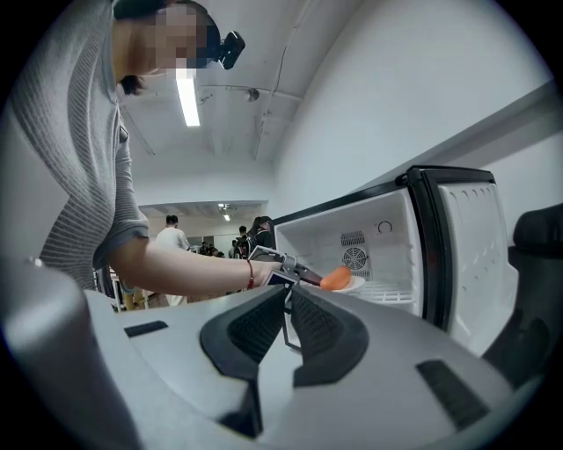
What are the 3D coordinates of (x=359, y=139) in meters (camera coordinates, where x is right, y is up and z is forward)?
(0.578, 0.638, 0.845)

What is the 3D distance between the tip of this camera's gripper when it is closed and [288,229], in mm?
347

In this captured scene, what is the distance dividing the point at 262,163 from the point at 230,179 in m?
0.864

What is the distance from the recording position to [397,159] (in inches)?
24.11

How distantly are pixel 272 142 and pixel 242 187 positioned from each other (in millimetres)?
1109

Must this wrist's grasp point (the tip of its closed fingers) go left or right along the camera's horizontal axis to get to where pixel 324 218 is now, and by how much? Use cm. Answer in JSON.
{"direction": "right", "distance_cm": 11.8}

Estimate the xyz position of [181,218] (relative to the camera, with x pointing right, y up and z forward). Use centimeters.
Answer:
(-359.8, 14.0, 402.5)

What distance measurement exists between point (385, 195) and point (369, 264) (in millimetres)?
288

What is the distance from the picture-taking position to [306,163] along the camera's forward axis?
1.616 metres

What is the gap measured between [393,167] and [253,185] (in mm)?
2579

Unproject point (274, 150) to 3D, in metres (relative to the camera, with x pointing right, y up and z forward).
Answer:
(-0.214, 1.556, 2.682)

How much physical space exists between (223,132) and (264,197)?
1.544 meters

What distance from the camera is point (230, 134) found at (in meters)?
2.191

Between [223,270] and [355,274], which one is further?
[355,274]

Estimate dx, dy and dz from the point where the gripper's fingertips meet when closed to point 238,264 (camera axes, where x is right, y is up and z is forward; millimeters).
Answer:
(-76, -26, 127)

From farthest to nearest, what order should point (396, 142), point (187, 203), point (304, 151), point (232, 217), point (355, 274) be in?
1. point (232, 217)
2. point (187, 203)
3. point (304, 151)
4. point (396, 142)
5. point (355, 274)

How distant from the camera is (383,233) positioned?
0.387 meters

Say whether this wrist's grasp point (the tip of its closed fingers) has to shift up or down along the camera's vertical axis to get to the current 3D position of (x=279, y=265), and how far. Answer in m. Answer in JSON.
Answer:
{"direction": "down", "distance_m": 0.037}

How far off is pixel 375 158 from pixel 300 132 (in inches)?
51.33

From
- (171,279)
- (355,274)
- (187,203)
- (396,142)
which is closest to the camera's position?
(171,279)

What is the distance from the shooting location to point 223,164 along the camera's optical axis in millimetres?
2622

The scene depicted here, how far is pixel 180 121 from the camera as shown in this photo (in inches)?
64.26

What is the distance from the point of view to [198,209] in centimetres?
409.6

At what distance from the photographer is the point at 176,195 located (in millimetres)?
2210

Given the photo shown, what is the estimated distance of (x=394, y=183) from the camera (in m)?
0.218

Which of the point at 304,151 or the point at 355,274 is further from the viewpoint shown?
the point at 304,151
